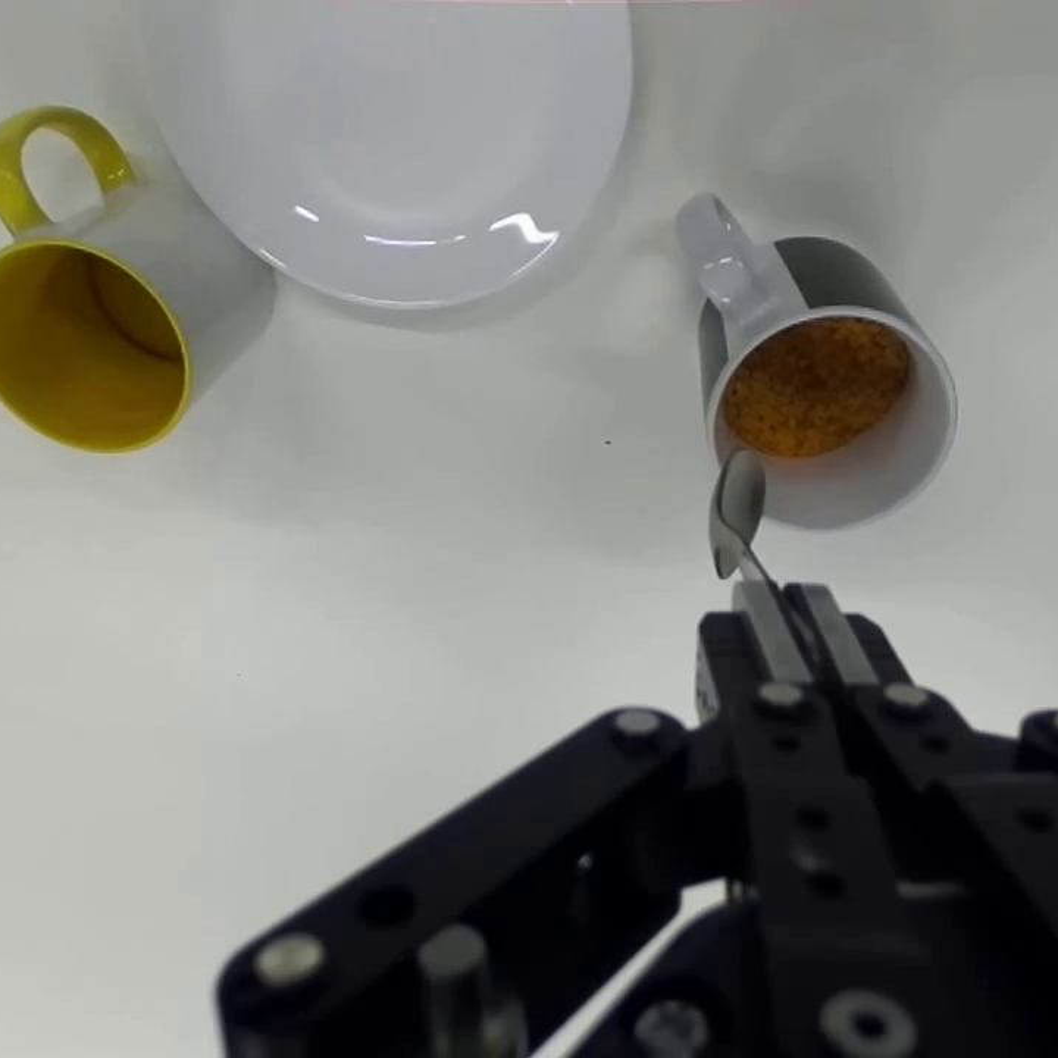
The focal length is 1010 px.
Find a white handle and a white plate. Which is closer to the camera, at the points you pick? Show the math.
White handle: pixel (741, 274), depth ≈ 35.3 cm
White plate: pixel (396, 130), depth ≈ 40.8 cm
Comparison: 35.3 < 40.8
Closer: white handle
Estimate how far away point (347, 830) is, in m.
0.627
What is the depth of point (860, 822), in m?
0.095
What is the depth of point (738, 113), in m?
0.401
